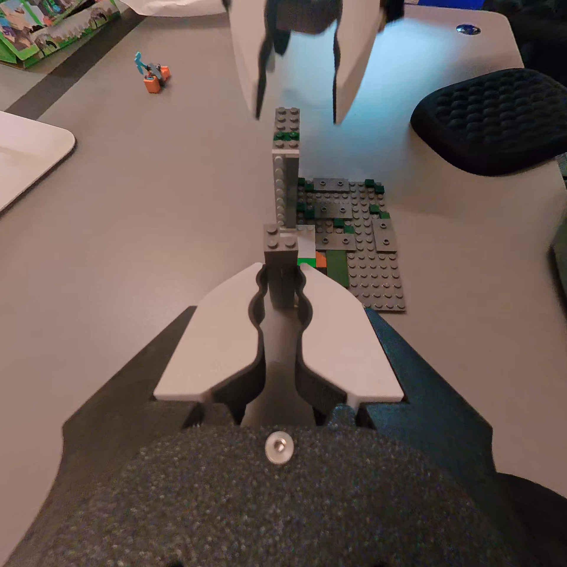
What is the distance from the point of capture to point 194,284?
0.185 meters

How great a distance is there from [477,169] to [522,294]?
129 millimetres

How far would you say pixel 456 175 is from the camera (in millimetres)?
234

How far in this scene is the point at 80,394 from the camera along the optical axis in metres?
0.152

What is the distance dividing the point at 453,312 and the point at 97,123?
40.6cm

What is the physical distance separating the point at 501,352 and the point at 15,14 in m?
0.629

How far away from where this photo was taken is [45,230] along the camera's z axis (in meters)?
0.207

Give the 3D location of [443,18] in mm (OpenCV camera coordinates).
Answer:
(257, -425, 382)

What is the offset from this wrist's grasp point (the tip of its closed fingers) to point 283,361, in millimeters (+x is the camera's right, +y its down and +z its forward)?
(1, 62, 17)

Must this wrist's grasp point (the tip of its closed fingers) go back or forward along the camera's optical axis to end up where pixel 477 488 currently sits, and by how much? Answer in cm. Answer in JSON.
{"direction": "back", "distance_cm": 9.6}

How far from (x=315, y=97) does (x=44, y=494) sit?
0.418m

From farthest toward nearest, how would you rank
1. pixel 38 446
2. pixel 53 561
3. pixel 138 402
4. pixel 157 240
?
1. pixel 157 240
2. pixel 38 446
3. pixel 138 402
4. pixel 53 561

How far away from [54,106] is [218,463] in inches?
17.03

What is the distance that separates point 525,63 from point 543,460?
3.060ft

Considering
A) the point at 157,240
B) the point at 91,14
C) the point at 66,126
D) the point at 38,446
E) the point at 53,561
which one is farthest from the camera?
the point at 91,14

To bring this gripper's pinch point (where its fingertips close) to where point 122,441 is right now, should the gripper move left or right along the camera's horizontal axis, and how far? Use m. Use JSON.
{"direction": "left", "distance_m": 0.034}

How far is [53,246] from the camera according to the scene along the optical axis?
0.200 meters

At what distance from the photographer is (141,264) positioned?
19.3 centimetres

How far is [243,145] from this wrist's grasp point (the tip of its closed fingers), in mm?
182

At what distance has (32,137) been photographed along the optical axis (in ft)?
0.836

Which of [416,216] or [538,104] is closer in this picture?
[416,216]

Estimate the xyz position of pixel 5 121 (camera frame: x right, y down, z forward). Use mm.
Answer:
(-311, -181, 266)

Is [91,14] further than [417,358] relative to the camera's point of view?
Yes

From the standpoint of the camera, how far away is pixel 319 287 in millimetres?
106

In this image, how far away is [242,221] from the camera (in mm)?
212

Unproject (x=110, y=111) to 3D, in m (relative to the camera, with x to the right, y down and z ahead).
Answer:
(-0.205, -0.204, 0.281)

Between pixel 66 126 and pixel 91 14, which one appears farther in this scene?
pixel 91 14
